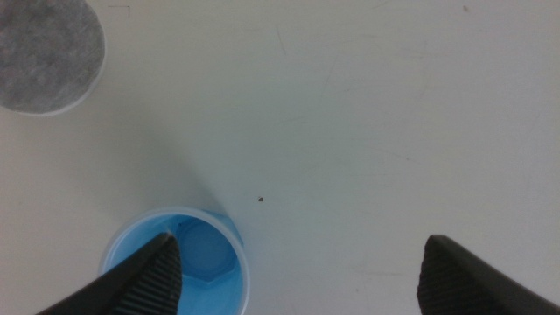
measured distance the mat @ (44, 52) to the cup @ (206, 254) ... 16.6 cm.
farther item, the surface at (432, 274) vs the surface at (4, 91) ... The surface at (4, 91).
the surface at (545, 223) distance from the surface at (148, 43) ... 29.2 cm.
lens-to-mat @ (44, 52) distance ... 25.4 cm.
estimated 3D distance, the surface at (4, 91) to the surface at (163, 286) ... 21.9 cm.
depth reading for the cup @ (206, 254) ... 26.4 cm.
the surface at (211, 150) to the surface at (432, 274) dist ... 18.5 cm.
